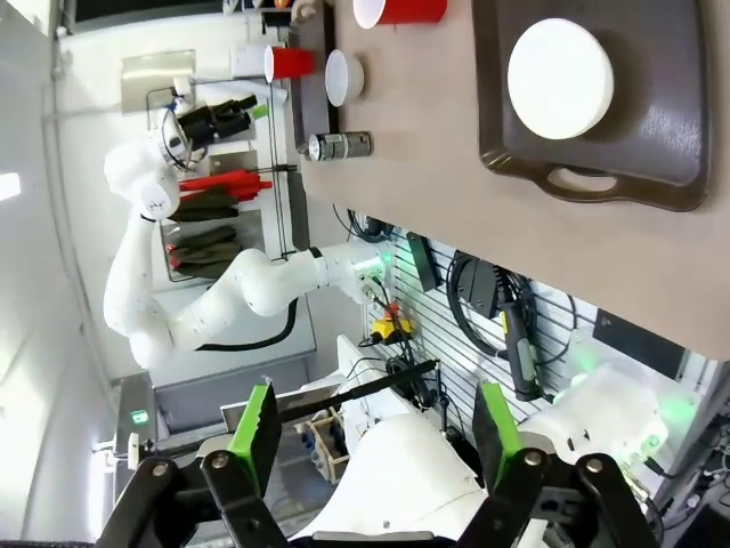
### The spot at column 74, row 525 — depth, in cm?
224.6

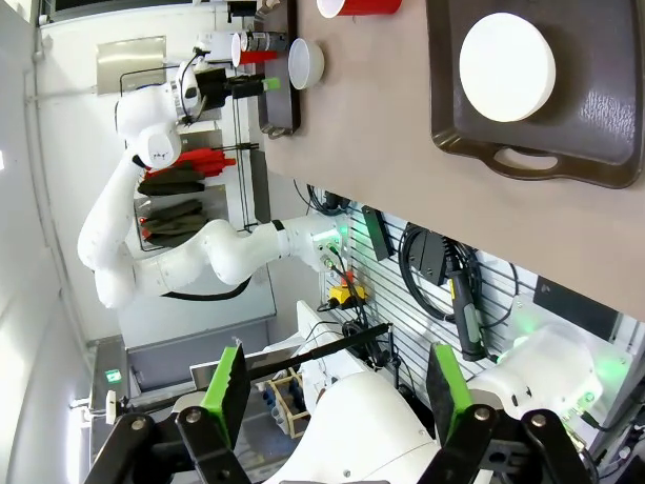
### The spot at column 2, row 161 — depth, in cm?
266.1

